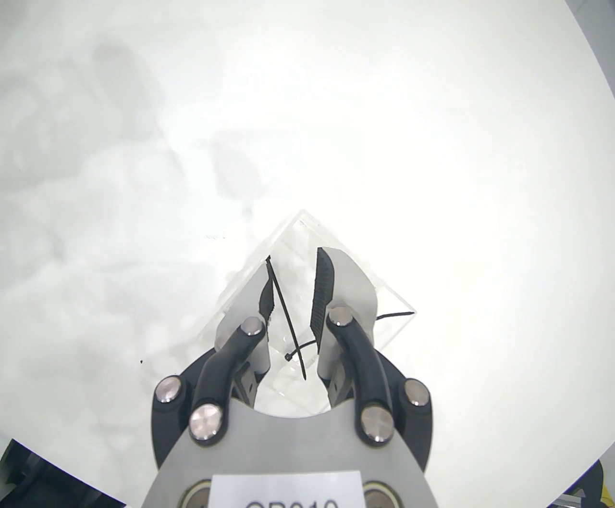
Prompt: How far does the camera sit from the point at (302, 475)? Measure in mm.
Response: 51 mm.

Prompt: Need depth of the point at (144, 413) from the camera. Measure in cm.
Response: 17.9 cm.

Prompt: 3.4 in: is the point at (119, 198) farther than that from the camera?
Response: Yes.

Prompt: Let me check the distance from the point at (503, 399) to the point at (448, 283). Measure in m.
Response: 0.155 m.

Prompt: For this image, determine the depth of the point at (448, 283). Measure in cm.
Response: 19.1 cm.

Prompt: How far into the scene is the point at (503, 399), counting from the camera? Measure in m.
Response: 0.224 m.

